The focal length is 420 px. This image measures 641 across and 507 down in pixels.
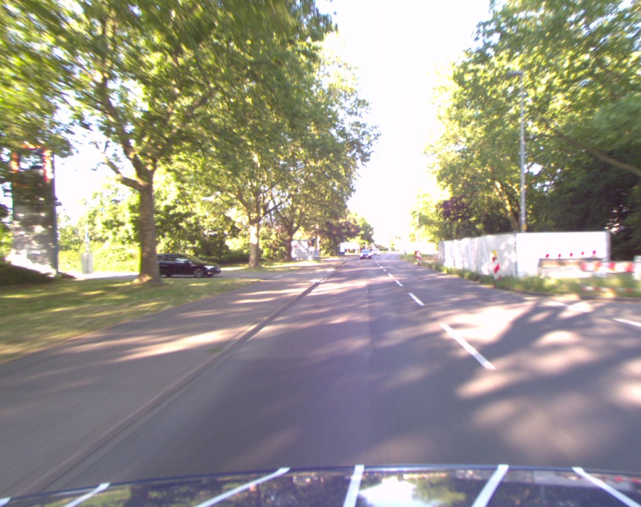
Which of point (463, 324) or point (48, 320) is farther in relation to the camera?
point (48, 320)

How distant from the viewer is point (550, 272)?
1483cm

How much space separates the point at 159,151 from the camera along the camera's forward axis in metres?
18.7

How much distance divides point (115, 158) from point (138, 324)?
44.0 feet

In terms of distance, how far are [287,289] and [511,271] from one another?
9.11m

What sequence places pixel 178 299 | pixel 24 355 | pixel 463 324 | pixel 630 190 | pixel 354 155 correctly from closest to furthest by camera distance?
pixel 24 355 < pixel 463 324 < pixel 178 299 < pixel 630 190 < pixel 354 155

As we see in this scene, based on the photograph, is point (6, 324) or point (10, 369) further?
point (6, 324)

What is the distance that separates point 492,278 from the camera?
1724cm

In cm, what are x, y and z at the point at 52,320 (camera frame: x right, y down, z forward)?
(-671, 171, 1157)

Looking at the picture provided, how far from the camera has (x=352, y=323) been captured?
378 inches

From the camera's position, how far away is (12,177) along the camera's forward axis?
852 inches

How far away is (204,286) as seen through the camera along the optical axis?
19519mm

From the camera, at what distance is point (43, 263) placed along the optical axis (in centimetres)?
2470

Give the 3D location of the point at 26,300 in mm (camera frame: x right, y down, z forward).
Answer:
(-10304, 1666, 16241)

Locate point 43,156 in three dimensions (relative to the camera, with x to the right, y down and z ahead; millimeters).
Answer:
(-14710, -5206, 24522)

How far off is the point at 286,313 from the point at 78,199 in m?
59.8

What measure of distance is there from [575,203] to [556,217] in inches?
110

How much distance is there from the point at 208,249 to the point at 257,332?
46.3 m

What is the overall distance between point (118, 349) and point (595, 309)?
35.0 feet

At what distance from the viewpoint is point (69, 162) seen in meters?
22.6

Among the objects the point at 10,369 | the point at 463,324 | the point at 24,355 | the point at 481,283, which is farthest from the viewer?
the point at 481,283

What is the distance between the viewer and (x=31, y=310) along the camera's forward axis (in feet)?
47.0

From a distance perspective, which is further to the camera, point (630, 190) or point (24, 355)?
point (630, 190)
